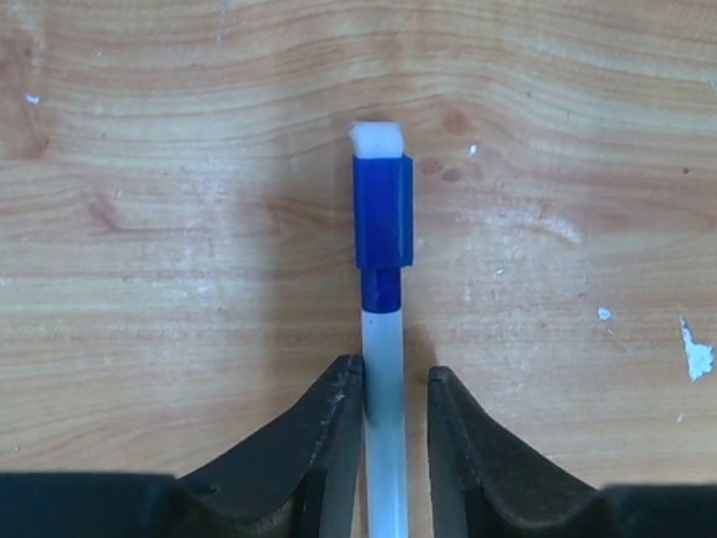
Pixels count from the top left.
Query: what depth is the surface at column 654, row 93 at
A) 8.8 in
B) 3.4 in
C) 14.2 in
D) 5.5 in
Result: D
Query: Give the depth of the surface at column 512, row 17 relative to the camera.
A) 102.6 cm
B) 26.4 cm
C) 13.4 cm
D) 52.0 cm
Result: C
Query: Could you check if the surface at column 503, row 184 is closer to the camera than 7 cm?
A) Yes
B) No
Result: B
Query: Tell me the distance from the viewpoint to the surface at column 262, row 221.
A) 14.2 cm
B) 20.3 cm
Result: A
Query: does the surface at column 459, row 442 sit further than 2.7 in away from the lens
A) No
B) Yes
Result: B
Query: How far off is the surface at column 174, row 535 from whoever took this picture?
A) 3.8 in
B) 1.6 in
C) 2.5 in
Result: B
